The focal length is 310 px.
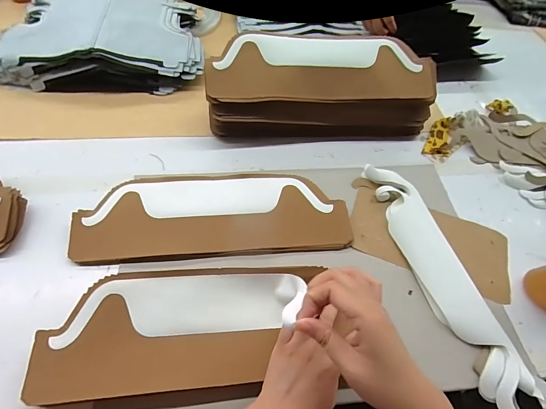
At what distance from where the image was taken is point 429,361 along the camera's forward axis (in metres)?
0.402

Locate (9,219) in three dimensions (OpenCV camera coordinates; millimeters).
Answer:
(-379, 22, 446)

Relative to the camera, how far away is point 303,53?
55.0 cm

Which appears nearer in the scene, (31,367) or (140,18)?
(31,367)

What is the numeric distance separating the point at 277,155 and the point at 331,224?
0.173m

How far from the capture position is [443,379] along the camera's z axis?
386 millimetres

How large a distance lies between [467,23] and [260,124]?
0.641m

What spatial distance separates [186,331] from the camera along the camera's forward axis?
0.378 meters

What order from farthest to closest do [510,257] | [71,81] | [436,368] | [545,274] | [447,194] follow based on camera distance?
1. [71,81]
2. [447,194]
3. [510,257]
4. [545,274]
5. [436,368]

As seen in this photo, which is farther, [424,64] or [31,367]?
[424,64]

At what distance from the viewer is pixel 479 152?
608 mm

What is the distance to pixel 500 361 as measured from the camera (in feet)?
1.295

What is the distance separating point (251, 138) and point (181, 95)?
19.3 centimetres

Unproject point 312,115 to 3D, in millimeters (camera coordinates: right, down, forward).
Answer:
(72, -163, 568)

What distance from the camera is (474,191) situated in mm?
565

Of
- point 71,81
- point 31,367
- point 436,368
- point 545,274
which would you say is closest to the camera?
point 31,367

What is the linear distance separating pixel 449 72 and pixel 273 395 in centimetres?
79.4

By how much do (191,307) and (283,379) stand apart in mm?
142

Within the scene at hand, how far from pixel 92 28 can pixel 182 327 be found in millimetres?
630

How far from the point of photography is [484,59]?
0.741m

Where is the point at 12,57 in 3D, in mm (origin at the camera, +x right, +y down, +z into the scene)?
(-508, -287, 603)

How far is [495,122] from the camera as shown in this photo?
2.138 feet
